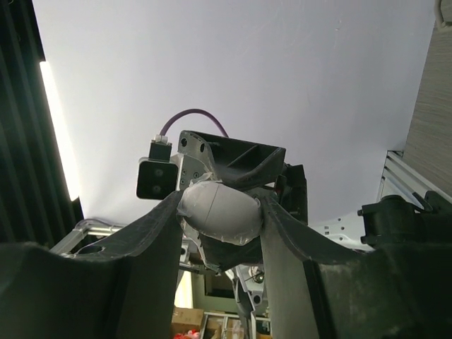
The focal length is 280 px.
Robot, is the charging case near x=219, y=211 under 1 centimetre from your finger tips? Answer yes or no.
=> No
